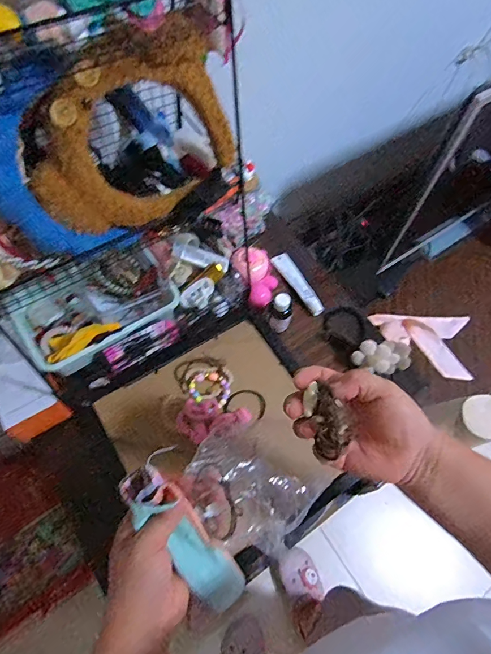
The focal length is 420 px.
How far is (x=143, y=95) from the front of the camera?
0.44 metres

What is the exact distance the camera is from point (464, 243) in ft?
3.35

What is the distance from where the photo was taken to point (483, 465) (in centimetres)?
34.8

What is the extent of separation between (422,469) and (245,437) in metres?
0.23

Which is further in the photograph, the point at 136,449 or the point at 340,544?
the point at 340,544

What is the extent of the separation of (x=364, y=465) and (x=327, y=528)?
0.87 m

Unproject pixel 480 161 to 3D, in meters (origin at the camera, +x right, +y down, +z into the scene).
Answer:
(0.564, -0.398, 0.998)

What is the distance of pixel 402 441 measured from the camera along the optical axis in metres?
0.34

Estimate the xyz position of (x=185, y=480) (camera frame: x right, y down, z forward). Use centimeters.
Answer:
(-5.2, 13.3, 35.8)

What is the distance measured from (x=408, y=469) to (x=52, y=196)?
0.38m

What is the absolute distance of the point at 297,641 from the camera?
97.2cm

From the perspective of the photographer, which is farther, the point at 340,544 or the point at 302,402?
the point at 340,544

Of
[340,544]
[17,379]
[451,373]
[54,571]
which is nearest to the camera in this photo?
[17,379]

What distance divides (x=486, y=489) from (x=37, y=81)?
47.1 cm

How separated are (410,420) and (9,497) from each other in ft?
2.63

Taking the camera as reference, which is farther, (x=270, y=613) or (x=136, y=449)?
(x=270, y=613)

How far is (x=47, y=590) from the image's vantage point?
0.77 m

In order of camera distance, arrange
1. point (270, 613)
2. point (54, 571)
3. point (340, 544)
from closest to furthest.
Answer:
1. point (54, 571)
2. point (270, 613)
3. point (340, 544)

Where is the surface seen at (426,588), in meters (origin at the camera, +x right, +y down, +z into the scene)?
(0.457, 0.661, 1.049)

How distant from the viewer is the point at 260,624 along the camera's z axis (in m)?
0.97

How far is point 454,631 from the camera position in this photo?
0.22 meters

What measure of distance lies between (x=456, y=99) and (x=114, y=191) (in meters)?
0.98

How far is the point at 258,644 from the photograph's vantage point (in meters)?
0.94
